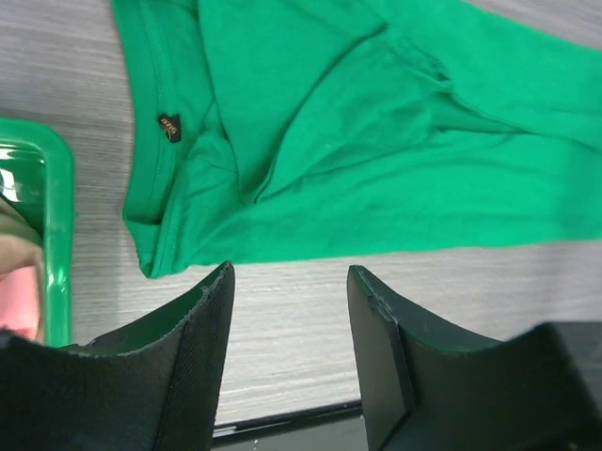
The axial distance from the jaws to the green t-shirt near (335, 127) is 6 inches.
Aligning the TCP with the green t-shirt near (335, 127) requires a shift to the right.
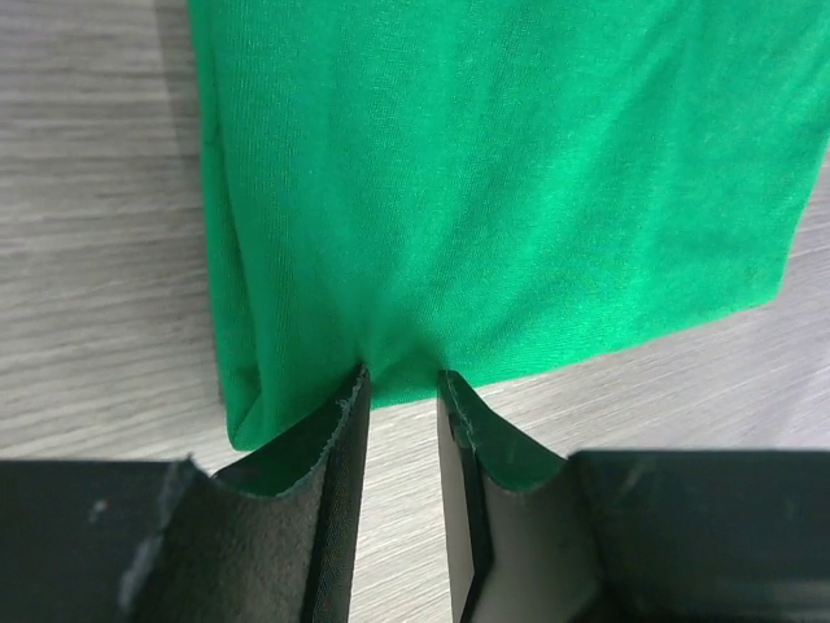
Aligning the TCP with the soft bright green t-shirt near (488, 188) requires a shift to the right.
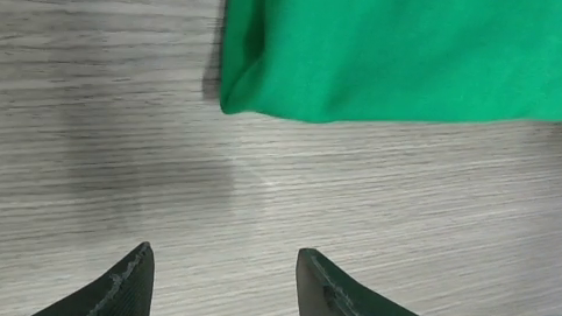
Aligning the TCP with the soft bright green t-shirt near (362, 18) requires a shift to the right.
